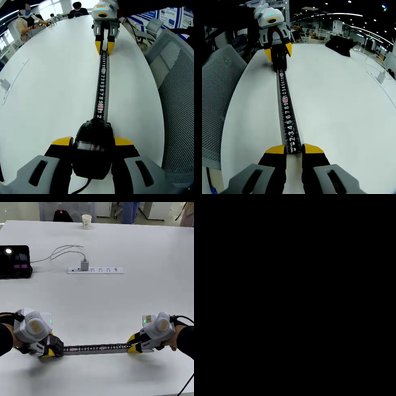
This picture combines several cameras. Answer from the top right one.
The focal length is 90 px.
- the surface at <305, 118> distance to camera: 6.1 inches
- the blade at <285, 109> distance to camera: 6.1 inches
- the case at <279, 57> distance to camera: 9.5 inches
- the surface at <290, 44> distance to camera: 9.6 inches
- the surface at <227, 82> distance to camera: 8.6 inches
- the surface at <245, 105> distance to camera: 6.8 inches
